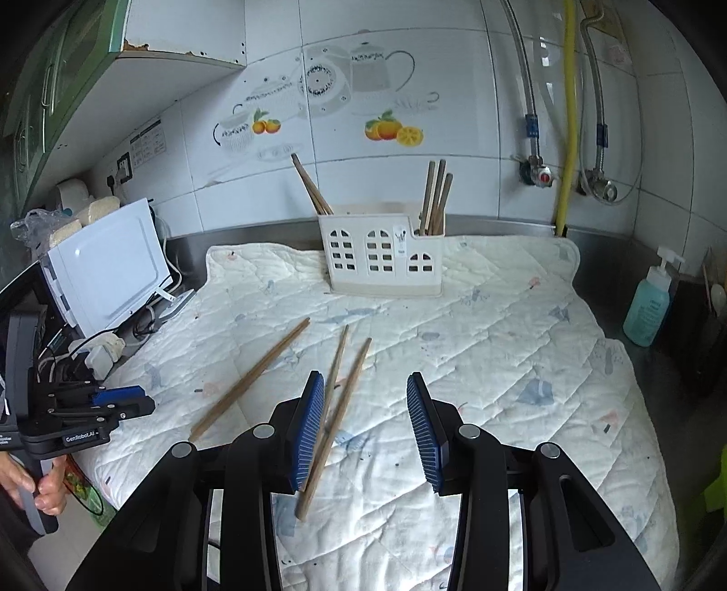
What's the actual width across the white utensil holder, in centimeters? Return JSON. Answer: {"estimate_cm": 19}
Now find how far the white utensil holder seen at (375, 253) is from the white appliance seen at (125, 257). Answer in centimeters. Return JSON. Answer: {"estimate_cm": 56}
